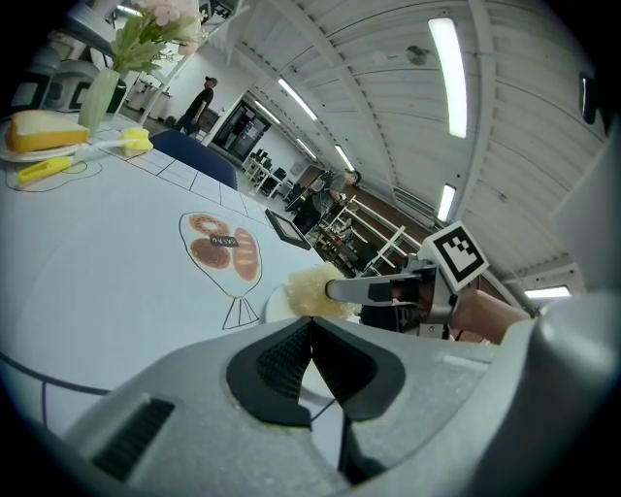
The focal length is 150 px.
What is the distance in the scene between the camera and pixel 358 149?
133.36 inches

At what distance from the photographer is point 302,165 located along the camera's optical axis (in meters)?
4.519

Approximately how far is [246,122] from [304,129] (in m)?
1.884

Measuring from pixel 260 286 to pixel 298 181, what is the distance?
4887 mm

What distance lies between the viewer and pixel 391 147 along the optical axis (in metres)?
2.499

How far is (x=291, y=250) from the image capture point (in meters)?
0.348

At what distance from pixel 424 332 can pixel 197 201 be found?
37.9 cm

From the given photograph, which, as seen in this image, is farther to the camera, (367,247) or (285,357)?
(367,247)

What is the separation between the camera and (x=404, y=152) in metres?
2.366

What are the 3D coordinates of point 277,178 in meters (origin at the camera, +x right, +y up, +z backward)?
(-0.984, 2.019, -4.149)

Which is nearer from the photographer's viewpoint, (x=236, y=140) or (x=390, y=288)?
(x=390, y=288)

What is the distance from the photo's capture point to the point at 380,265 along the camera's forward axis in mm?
3624

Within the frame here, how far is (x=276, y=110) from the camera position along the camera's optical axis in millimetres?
3659

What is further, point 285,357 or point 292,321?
point 292,321

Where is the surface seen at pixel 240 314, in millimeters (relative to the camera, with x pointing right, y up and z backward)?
(-68, -67, -126)

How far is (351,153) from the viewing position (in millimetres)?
3826

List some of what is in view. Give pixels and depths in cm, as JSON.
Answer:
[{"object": "scrubber", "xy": [313, 291], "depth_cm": 18.5}]

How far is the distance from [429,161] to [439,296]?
3.197 meters
